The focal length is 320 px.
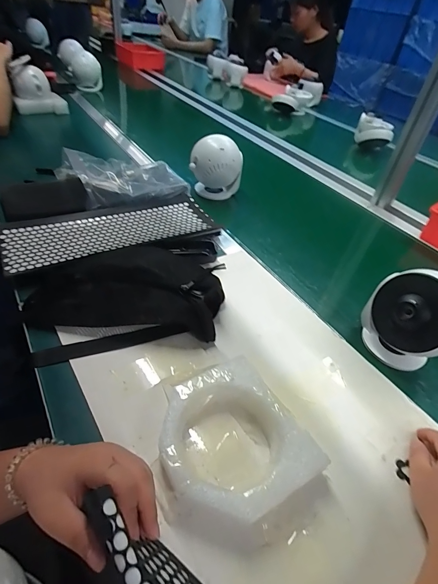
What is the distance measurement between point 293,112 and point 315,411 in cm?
134.7

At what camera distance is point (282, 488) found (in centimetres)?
29.4

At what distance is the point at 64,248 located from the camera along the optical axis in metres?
0.538

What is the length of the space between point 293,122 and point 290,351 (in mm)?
1281

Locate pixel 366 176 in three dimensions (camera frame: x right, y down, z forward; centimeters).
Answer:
(54.6, -42.5, 118.1)

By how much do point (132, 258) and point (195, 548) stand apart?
35.2 cm

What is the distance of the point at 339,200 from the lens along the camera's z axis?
2.688 ft

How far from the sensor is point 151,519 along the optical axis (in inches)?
10.07

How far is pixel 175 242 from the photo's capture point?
0.590 m

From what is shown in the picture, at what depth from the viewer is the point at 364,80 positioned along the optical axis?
2156mm

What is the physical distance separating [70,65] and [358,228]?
152.9cm

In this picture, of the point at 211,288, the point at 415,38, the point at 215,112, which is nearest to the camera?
the point at 211,288

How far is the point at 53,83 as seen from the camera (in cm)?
147.7

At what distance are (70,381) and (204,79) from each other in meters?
2.479

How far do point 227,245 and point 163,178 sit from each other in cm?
25.0

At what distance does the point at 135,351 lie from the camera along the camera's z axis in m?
0.430

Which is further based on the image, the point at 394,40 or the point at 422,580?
the point at 394,40

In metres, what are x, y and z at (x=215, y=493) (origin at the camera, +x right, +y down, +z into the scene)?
(-0.003, 0.181, 0.288)

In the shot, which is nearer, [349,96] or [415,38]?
[415,38]

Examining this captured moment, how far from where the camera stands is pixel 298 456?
31.5 centimetres

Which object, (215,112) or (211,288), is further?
(215,112)

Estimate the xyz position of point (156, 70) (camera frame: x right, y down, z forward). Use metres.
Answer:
(-0.414, -1.466, 2.112)

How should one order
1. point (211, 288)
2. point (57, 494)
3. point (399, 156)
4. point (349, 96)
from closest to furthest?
point (57, 494) < point (211, 288) < point (399, 156) < point (349, 96)
